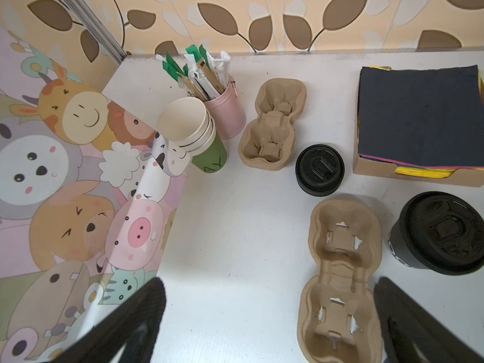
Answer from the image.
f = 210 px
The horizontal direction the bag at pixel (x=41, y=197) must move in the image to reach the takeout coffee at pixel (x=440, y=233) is right.
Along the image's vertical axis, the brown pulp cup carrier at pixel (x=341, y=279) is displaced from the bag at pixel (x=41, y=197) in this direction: down.
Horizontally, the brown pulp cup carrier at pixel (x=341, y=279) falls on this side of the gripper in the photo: right
